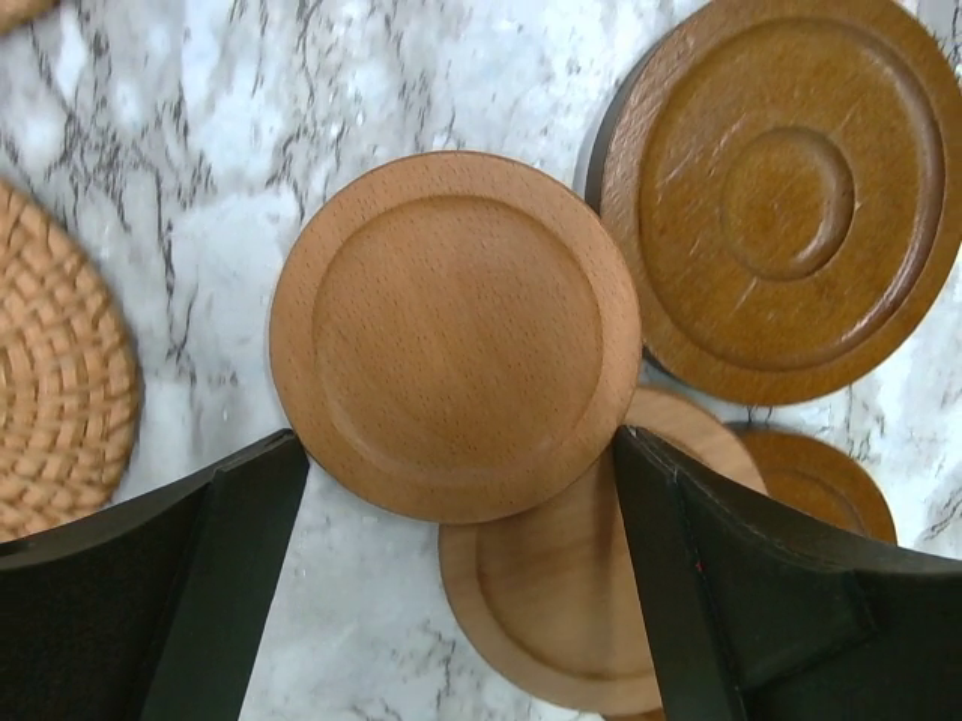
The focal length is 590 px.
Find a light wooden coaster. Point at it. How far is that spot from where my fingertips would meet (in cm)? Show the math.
Where the fingertips would meet: pixel (457, 441), depth ≈ 14.9 cm
Light wooden coaster: pixel (456, 331), depth ≈ 13.8 cm
Ahead = object depth - fingertip depth = 13.8 - 14.9 = -1.1 cm
Right of the fingertips ≈ 0.0 cm
Down from the fingertips ≈ -2.7 cm
Distance = √(ahead² + right² + down²) = √((-1.1)² + 0.0² + (-2.7)²) = 2.9 cm
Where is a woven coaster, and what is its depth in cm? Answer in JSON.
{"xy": [68, 367], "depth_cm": 13.3}
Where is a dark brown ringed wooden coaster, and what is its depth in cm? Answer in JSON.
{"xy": [783, 173], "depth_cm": 15.7}
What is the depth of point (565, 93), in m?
0.147
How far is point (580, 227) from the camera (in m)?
0.135
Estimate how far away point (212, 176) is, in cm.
13.6
